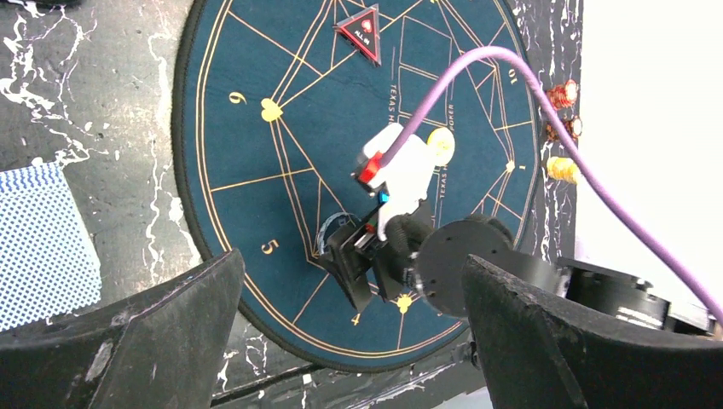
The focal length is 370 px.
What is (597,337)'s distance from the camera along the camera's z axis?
0.06m

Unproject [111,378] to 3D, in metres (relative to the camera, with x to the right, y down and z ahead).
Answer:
(-0.046, 0.032, 0.069)

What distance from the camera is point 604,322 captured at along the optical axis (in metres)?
0.08

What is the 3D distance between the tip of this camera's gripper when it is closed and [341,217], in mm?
271

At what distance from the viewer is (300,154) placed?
387 mm

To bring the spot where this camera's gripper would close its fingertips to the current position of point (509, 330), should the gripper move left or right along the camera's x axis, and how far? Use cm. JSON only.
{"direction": "right", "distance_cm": 4.5}

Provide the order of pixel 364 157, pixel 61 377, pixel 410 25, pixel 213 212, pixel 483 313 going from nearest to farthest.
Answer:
pixel 61 377
pixel 483 313
pixel 364 157
pixel 213 212
pixel 410 25

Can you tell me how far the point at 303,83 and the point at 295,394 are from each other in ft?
1.12

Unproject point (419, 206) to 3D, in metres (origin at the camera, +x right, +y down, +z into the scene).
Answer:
(0.055, -0.001, 0.313)

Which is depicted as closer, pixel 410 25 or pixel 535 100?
pixel 410 25

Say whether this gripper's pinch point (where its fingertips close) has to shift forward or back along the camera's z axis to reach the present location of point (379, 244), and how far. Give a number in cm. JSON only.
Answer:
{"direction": "forward", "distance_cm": 14.7}

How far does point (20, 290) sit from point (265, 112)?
0.24 meters

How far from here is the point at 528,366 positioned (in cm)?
8.9

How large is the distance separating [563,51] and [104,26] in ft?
2.39

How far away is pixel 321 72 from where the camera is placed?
393 millimetres

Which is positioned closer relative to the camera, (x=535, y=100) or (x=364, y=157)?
(x=364, y=157)

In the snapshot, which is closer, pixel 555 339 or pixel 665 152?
pixel 555 339

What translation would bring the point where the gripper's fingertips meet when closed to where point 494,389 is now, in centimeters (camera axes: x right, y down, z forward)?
(4.4, 3.7, -3.9)

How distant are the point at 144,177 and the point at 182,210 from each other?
0.04 metres

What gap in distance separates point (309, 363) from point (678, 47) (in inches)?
31.86

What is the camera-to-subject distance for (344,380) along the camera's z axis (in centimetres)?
45.0

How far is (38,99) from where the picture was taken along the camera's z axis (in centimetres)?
26.9

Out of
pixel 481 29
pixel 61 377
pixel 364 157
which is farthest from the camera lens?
pixel 481 29

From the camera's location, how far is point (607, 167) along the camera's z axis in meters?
0.75

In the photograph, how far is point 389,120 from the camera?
450 mm

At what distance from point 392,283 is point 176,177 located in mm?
212

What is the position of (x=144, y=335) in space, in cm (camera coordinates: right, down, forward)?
(-4.6, 2.8, 7.9)
